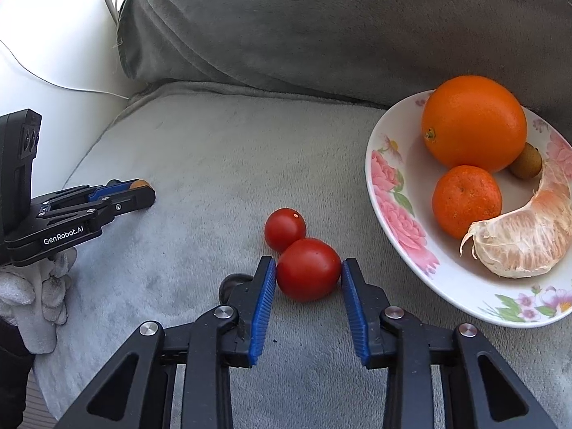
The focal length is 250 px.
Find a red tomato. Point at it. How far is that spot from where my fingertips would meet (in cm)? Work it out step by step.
Where the fingertips would meet: pixel (307, 270), depth ≈ 12.9 cm
Red tomato: pixel (309, 268), depth ≈ 11.2 cm
Ahead = object depth - fingertip depth = 11.2 - 12.9 = -1.7 cm
Right of the fingertips ≈ 0.1 cm
Down from the fingertips ≈ -0.6 cm
Straight-line distance = √(ahead² + right² + down²) = √((-1.7)² + 0.1² + (-0.6)²) = 1.8 cm
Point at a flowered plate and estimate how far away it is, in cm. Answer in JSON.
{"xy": [402, 172], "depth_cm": 14.2}
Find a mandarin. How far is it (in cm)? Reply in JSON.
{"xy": [468, 194], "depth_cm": 10.6}
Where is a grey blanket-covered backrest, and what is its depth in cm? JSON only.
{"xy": [377, 23], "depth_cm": 14.2}
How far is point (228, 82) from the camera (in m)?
0.285
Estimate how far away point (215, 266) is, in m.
0.150
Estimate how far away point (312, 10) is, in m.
0.149
